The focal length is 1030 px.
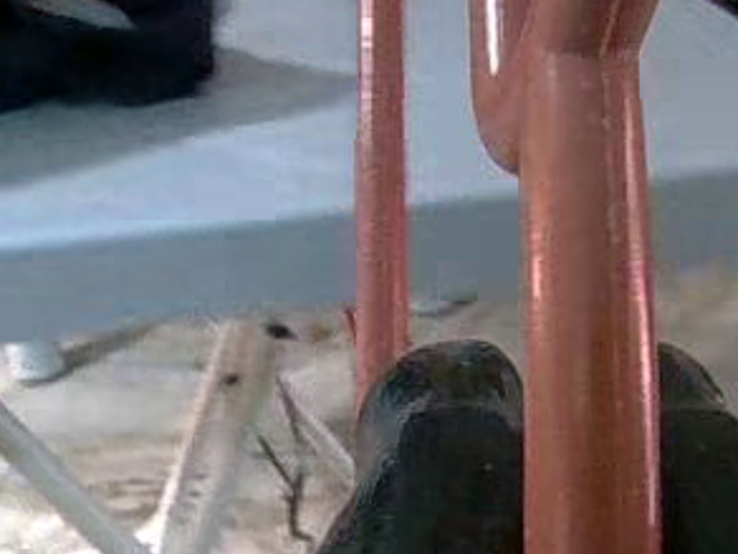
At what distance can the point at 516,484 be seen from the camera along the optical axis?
68 mm

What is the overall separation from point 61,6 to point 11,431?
304 millimetres

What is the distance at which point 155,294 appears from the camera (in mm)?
391

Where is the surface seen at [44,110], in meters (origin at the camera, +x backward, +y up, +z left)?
(-0.490, 0.077, 0.150)

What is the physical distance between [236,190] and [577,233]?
32.7 cm

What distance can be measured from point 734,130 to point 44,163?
0.28m

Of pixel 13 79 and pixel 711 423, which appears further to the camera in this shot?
pixel 13 79

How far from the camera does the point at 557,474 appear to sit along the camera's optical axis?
6.2cm

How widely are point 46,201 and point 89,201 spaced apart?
0.66 inches

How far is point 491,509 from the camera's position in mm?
65

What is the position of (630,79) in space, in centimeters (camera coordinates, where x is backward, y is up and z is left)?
(-6.9, 1.3, -1.8)

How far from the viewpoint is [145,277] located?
1.270ft

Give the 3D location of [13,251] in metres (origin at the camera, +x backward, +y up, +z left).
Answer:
(-0.377, 0.009, 0.127)

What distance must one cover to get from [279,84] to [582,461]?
45.0 cm

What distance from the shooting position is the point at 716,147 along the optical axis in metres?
0.39

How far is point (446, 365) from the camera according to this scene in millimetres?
85

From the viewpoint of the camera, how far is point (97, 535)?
708mm

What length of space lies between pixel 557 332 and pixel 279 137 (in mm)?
374

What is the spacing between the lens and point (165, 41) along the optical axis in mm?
478
